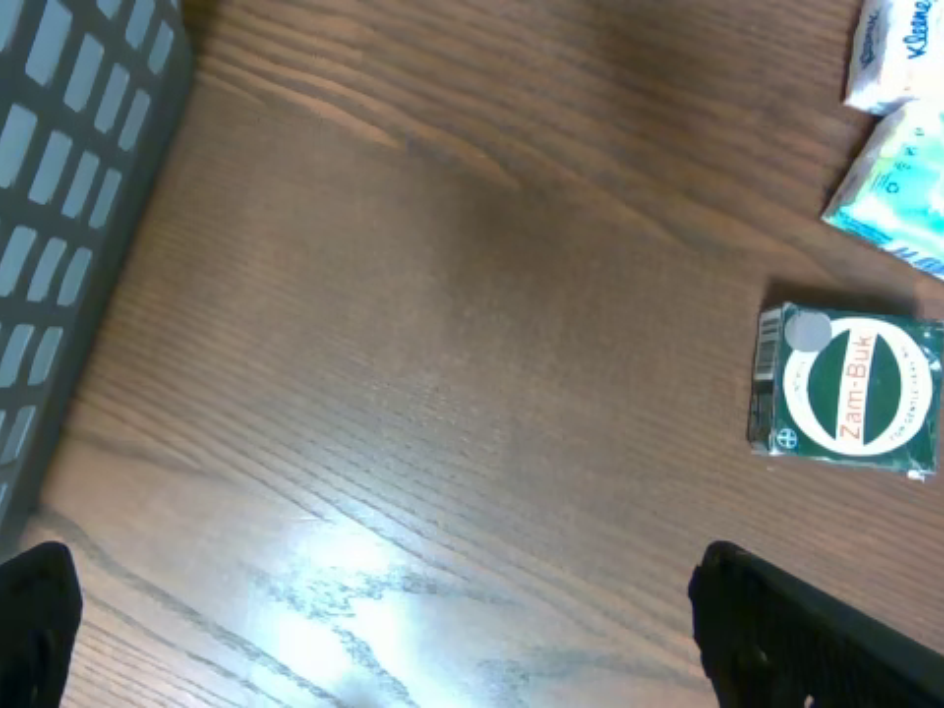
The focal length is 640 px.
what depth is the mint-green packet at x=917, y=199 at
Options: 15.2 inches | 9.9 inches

9.9 inches

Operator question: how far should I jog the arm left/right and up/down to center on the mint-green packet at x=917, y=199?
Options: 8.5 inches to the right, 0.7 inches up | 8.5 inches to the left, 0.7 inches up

8.5 inches to the right, 0.7 inches up

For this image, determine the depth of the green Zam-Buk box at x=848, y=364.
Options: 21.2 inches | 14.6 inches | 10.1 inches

10.1 inches

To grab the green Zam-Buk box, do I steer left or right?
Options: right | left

right

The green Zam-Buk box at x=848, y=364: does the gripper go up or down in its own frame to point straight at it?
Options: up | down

down

